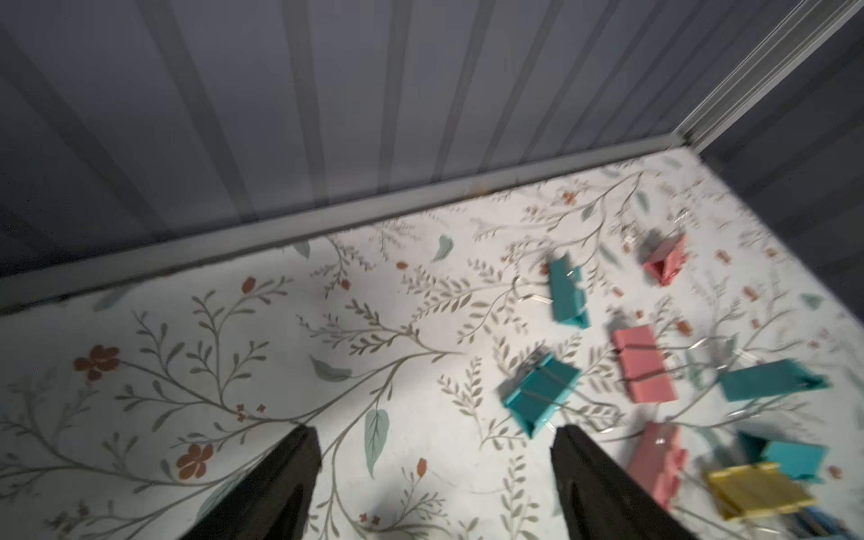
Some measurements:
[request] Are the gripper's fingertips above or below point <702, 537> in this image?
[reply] above
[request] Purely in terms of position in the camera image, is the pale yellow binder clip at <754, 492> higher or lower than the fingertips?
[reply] lower
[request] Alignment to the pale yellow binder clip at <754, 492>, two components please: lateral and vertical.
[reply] 8.0 in right / 4.5 in down
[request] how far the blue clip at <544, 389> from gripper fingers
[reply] 4.9 in
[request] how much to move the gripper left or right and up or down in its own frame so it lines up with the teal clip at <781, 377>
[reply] 9.4 in right / 2.6 in down
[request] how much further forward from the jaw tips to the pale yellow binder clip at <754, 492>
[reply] 1.9 in
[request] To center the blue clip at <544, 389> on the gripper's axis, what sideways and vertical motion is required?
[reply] 2.8 in right / 2.5 in down
